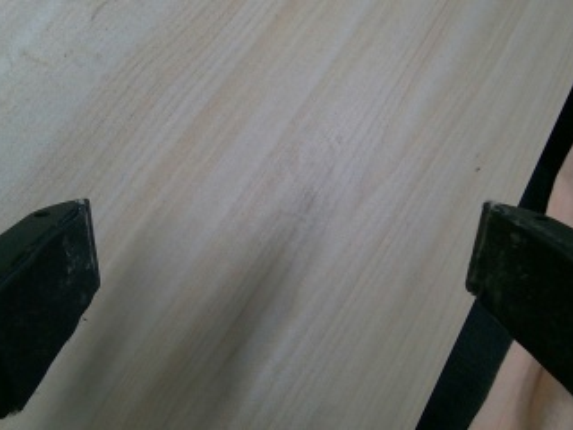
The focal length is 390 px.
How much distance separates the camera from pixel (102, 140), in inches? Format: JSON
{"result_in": 4.7}
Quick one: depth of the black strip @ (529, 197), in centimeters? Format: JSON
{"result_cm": 18.9}
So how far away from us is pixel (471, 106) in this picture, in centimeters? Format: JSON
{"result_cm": 17.6}
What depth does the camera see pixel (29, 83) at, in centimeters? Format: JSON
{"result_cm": 11.2}
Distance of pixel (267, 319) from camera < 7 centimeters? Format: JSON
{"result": false}
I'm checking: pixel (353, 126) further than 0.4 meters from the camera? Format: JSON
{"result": false}
